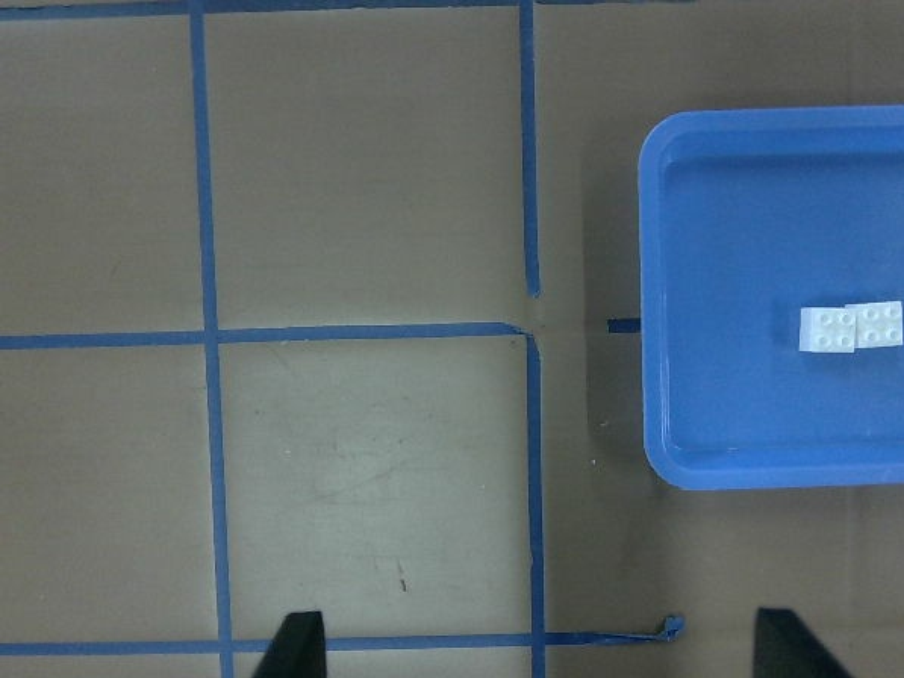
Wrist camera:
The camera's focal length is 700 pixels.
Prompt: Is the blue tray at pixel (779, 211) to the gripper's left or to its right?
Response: Going by the photo, right.

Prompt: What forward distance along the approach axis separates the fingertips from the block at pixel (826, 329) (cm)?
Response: 35.4 cm forward.

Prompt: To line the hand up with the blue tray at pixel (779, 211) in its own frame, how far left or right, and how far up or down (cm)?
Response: It's 19.9 cm right and 13.1 cm up in the gripper's frame.

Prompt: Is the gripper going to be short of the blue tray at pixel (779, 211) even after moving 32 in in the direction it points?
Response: nope

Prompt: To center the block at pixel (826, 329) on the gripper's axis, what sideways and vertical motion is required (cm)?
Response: To center the block at pixel (826, 329) on the tool axis, the gripper moves 22.8 cm right and 4.5 cm up.

